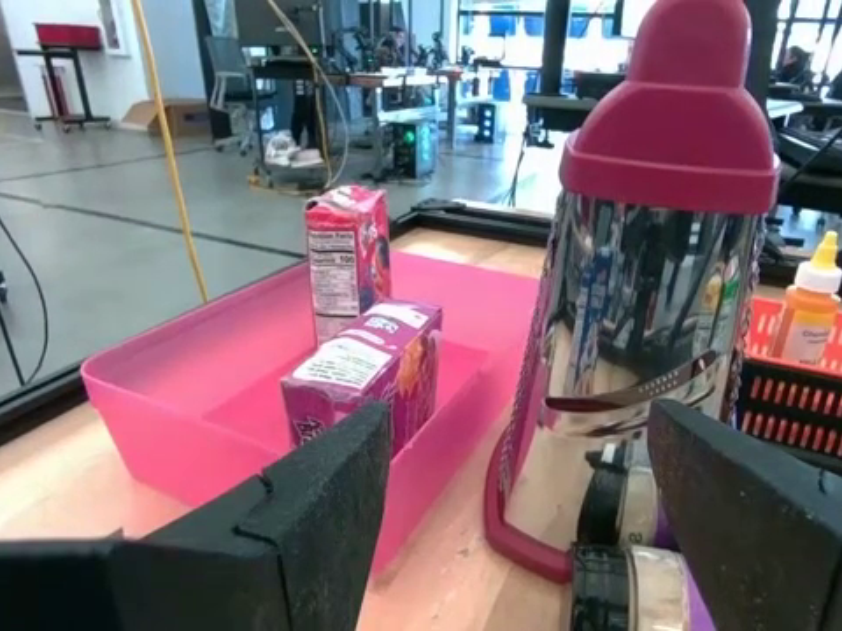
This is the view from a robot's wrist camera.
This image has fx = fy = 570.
The Euclidean distance from the gripper fingertips to the smooth pink tray at pixel (199, 372) is 312 mm.
